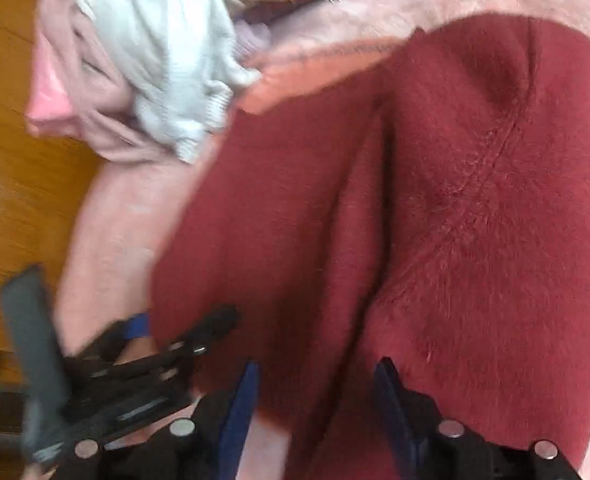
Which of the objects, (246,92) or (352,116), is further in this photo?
(246,92)

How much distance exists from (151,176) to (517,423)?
51.9 centimetres

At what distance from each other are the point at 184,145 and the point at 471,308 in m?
0.363

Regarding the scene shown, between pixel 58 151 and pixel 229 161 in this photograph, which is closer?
pixel 229 161

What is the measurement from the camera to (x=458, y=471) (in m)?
0.053

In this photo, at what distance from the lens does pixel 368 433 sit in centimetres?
12.2

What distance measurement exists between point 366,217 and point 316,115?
0.138 m

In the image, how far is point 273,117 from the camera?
301 millimetres

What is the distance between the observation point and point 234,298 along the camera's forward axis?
0.751 ft

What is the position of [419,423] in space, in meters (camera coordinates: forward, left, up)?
(0.074, -0.033, -0.048)

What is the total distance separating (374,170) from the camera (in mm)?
174

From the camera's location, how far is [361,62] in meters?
0.284

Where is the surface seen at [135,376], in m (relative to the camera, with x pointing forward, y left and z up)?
(0.154, 0.089, -0.071)

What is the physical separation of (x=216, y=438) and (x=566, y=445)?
130 millimetres

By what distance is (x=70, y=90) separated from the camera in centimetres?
37.1

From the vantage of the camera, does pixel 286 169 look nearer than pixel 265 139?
Yes

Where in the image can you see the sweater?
[448, 235]

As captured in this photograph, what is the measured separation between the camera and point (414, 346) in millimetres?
127
